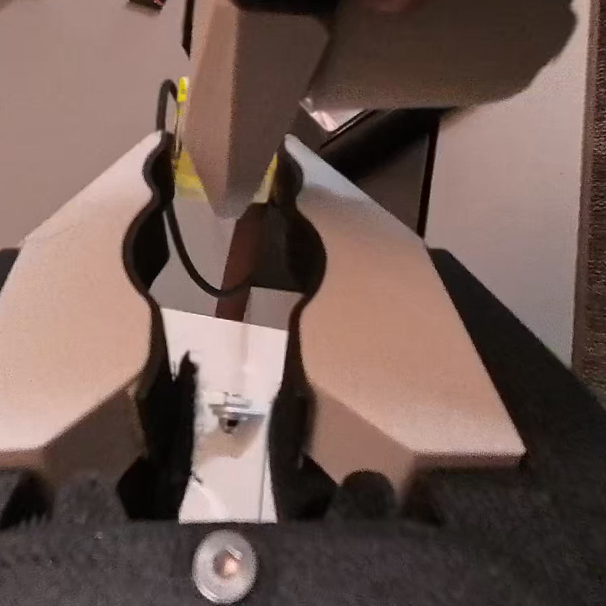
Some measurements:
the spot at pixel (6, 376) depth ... 2.8 inches
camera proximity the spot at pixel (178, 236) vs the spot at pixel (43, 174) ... The spot at pixel (178, 236)
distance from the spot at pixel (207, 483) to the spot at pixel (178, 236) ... 5.6 inches
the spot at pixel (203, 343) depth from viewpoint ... 12.5 inches
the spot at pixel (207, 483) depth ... 11.7 inches
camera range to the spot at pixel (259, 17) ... 2.4 inches
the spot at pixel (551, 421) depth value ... 3.0 inches
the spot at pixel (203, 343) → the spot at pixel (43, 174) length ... 9.9 inches
